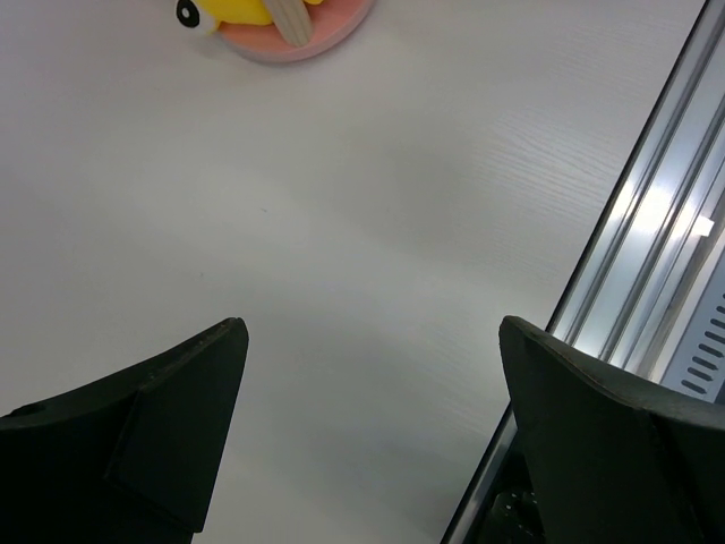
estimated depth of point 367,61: 41.6 cm
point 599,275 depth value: 36.1 cm
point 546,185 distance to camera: 37.6 cm
